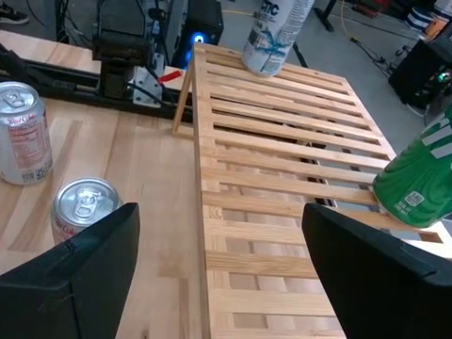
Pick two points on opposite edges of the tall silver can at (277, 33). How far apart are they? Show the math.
Actual span ≈ 5.5 cm
Endpoints: (254, 22), (294, 41)
Span in pixels = √((294 - 254)² + (41 - 22)²) = 44 px
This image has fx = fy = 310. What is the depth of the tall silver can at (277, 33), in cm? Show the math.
Distance from the camera = focal length · actual span / span in pixels = 310 · 5.5 / 44 = 38.8 cm
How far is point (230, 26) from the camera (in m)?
3.199
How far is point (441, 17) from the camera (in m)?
4.367
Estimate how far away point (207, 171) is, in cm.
27.0
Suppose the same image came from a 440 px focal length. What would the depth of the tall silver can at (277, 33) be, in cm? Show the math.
Distance from the camera = focal length · actual span / span in pixels = 440 · 5.5 / 44 = 55.0 cm
